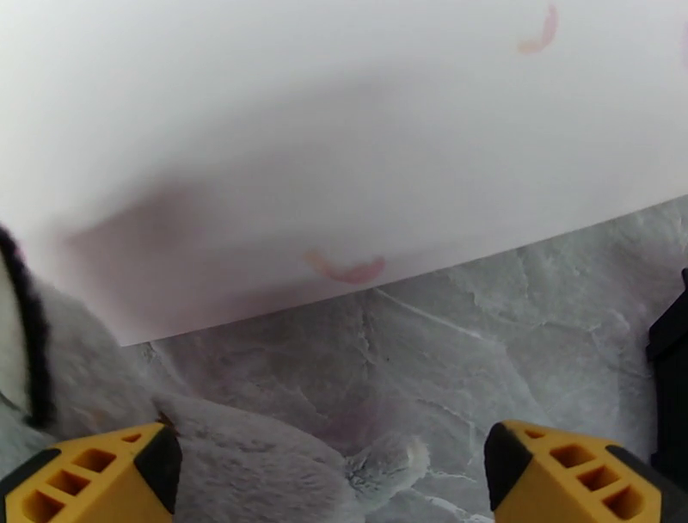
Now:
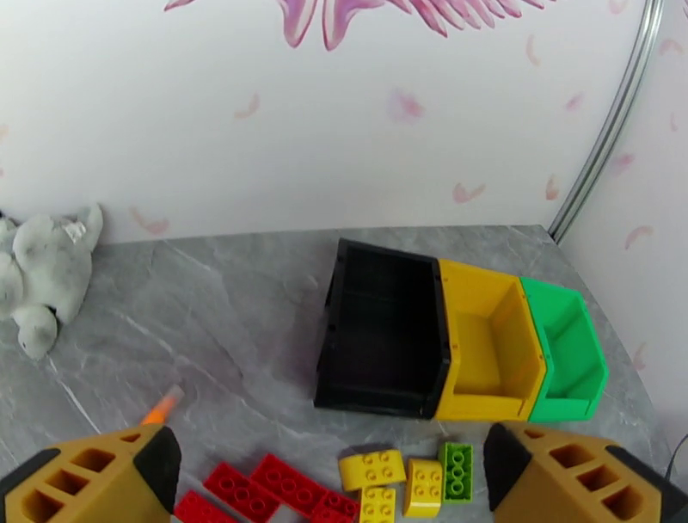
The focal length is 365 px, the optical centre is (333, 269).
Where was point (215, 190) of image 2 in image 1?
[472, 195]
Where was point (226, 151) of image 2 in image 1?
[498, 122]
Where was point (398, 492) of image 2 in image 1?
out of view
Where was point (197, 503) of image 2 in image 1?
out of view
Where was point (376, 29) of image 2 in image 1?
out of view
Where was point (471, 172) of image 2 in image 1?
out of view
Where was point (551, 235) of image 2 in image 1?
out of view
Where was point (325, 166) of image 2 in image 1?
[621, 135]
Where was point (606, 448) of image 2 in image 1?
on the gripper
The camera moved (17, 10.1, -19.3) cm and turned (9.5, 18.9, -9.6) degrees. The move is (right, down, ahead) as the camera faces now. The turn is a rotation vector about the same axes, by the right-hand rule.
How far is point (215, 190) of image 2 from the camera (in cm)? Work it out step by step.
In image 1: (472, 195)
Lens distortion: too large to triangulate
Depth ≈ 44.2 cm
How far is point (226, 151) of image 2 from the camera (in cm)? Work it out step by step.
In image 1: (498, 122)
Lens distortion: too large to triangulate
Depth ≈ 40.8 cm
